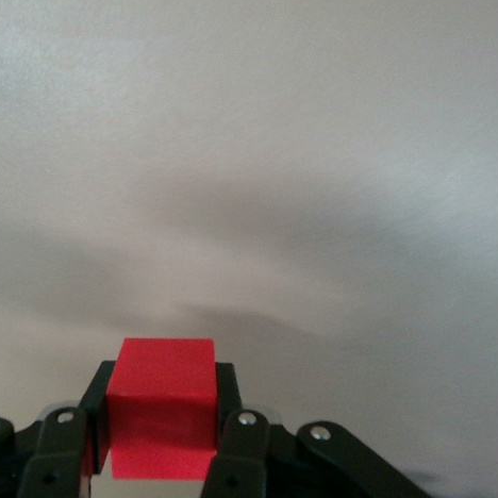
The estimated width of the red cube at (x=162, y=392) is 1.3 inches.
